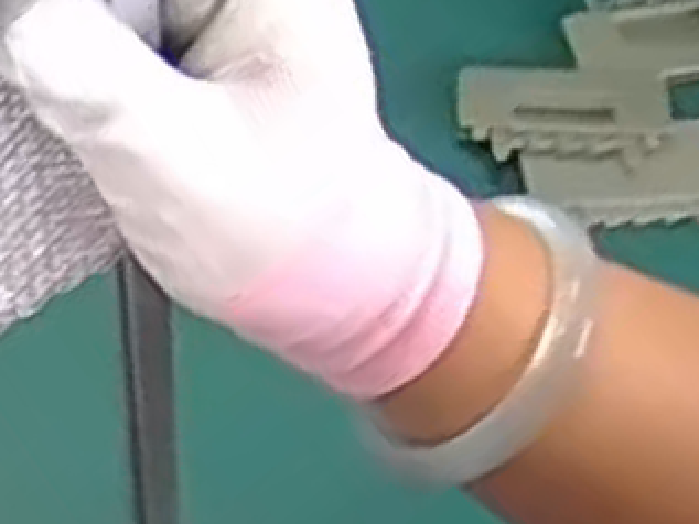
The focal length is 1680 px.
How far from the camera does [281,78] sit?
33.3 cm

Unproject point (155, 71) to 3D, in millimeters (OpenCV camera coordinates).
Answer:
(-38, -37, 324)

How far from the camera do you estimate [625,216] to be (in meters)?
0.681

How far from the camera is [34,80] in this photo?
0.304m

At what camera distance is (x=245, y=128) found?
0.329 meters

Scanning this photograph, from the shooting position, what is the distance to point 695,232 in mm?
683

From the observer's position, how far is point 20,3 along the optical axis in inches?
11.76

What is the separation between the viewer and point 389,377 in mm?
387

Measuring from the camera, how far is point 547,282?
40.5 cm

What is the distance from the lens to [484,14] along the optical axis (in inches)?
29.93

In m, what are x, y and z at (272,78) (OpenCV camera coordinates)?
(-0.015, -0.036, 0.332)
